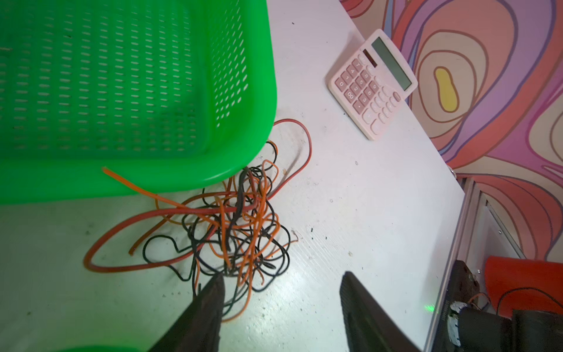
Tool tip moves 9 centimetres along its heading. Still short of the green basket seen at (137, 86) afterwards?
A. Yes B. No
A
Looking at the gripper, is the green basket seen at (137, 86) off to its left or its right?
A. left B. right
A
How big is the gap between the gripper tips and the calculator seen at (370, 86)?
A. 16.5 centimetres B. 32.7 centimetres
B
